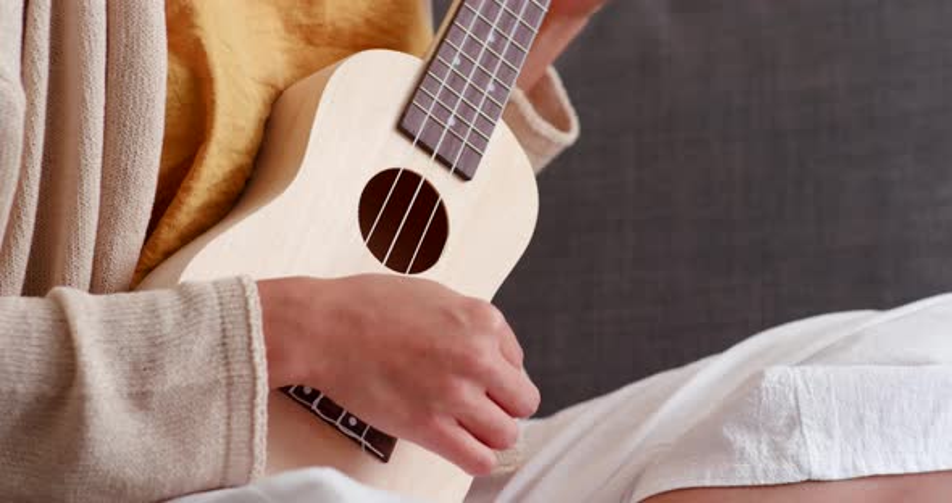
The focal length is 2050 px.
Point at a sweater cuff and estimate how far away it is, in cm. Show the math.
Location: (246, 392)
Opposite edges: (241, 278), (250, 479)
Apparent size = √((250 - 241)² + (479 - 278)²) = 201 px
Real size ≈ 8.2 cm
Depth = focal length × real size / apparent size = 2050 × 8.2 / 201 = 83.6 cm
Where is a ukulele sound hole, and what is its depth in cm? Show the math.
Location: (402, 221)
Opposite edges: (384, 171), (421, 271)
Apparent size = √((421 - 384)² + (271 - 171)²) = 107 px
Real size ≈ 5.2 cm
Depth = focal length × real size / apparent size = 2050 × 5.2 / 107 = 99.6 cm
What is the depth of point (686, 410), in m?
1.05
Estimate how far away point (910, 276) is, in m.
1.42
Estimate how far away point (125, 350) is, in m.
0.82
